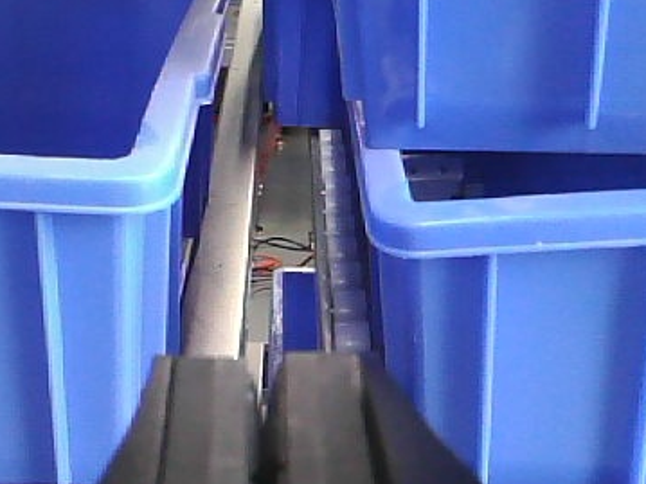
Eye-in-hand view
**Between pixel <326, 256> and pixel <288, 475>, how far is it? (Unit: centimeters) Round it. Spell it out.**
Fifty-five centimetres

**Is pixel <321, 18> nearer to the point the photo was taken from than pixel <98, 403>?**
No

**Taking depth into account, what's the distance between pixel <360, 62> and pixel <315, 366>? (Unit: centimeters) Round it. Spell it out.**
Twenty-five centimetres

**How far off is pixel <360, 62> from whoever took this picture? (Unit: centimeters) Round it. Spell it out.**
Thirty-five centimetres

